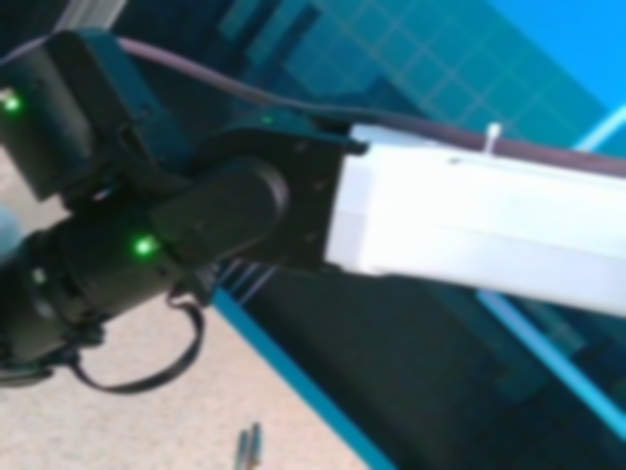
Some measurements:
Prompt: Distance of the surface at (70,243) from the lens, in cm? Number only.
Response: 28.8

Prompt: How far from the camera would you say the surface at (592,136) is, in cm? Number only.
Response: 64.1

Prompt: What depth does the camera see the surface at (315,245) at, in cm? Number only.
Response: 27.1

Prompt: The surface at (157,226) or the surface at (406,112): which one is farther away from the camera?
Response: surface at (406,112)

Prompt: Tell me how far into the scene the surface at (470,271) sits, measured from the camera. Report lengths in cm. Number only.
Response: 27.7

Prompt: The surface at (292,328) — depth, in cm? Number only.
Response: 75.8

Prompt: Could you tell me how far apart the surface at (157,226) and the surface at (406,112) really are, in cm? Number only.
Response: 46.6

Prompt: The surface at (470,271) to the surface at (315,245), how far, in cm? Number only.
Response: 6.5

